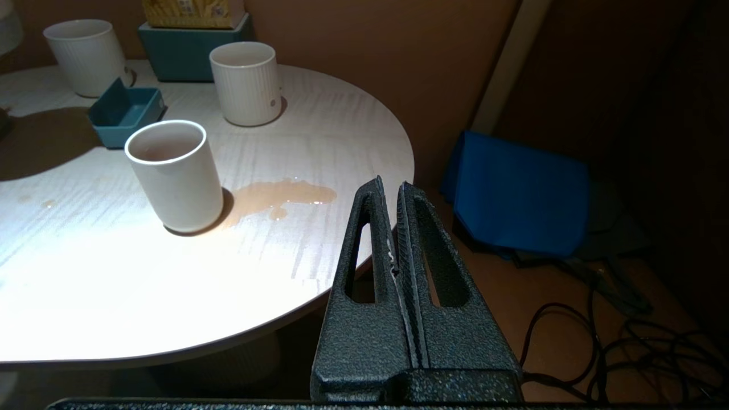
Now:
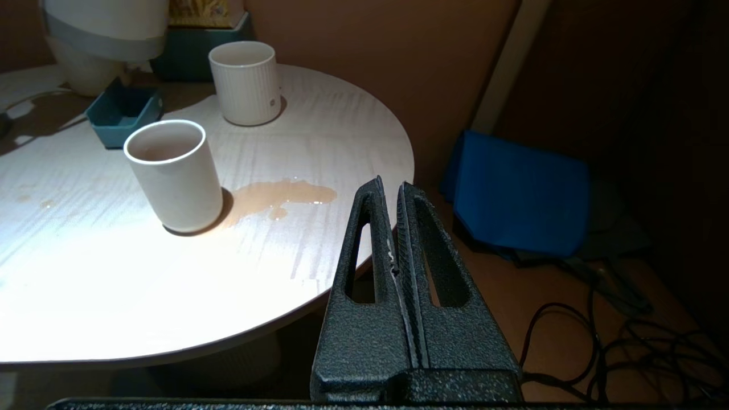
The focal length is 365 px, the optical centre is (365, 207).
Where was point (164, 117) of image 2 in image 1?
[165, 117]
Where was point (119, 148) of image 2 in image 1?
[120, 148]
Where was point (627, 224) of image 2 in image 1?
[627, 224]
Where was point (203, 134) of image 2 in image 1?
[203, 134]
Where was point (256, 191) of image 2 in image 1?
[256, 191]
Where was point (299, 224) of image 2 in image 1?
[300, 224]
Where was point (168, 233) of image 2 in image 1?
[169, 233]
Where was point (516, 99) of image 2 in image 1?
[516, 100]
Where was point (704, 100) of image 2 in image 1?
[704, 101]
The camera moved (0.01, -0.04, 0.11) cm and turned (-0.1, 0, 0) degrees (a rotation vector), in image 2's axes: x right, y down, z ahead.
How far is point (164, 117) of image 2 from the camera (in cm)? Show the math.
In image 1: (165, 117)
Lens distortion: small
With the camera's turn undone = (165, 117) rotated by (0.1, 0, 0) degrees = (165, 116)
Shift in x = 165 − 164 = 1 px, too small to triangulate
Depth ≈ 55.9 cm
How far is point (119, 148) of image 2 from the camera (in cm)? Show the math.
In image 1: (120, 148)
Lens distortion: small
With the camera's turn undone = (120, 148) rotated by (0.1, 0, 0) degrees = (120, 147)
Shift in x = 120 − 119 = 1 px, too small to triangulate
Depth ≈ 50.1 cm
